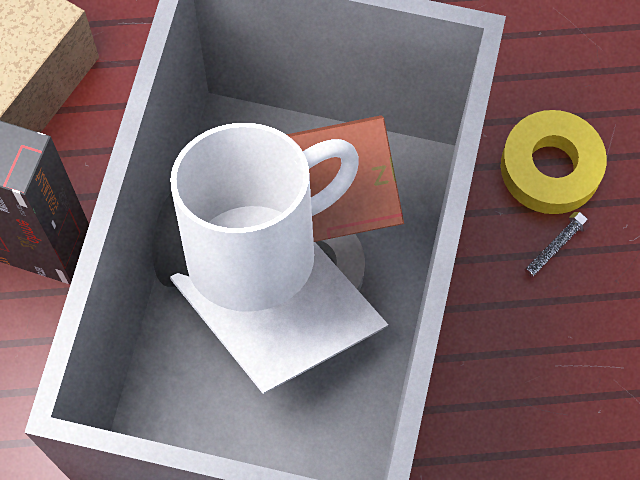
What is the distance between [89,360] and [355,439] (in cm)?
19.6

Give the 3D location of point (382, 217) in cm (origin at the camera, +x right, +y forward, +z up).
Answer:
(3.7, 79.8, 1.3)

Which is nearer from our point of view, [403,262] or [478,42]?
[478,42]

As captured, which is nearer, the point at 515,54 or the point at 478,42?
the point at 478,42

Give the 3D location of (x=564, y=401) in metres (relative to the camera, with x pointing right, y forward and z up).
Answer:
(0.160, 0.879, -0.106)

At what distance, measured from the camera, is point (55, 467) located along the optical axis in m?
0.862

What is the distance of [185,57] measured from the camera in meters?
0.844

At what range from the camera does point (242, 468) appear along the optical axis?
2.272 feet

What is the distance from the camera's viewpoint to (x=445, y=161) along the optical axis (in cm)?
93.4

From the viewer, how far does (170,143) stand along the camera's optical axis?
33.70 inches

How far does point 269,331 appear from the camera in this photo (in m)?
0.832

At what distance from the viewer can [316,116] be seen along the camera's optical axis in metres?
0.946

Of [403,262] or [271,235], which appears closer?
[271,235]

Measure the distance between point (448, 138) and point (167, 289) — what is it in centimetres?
22.0

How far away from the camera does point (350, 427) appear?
0.869m

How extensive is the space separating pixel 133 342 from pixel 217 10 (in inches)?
8.76

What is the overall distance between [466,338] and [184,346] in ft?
0.615

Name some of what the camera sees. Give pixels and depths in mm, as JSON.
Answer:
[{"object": "mug", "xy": [251, 194], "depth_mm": 783}, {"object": "bolt", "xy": [558, 242], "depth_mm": 907}]
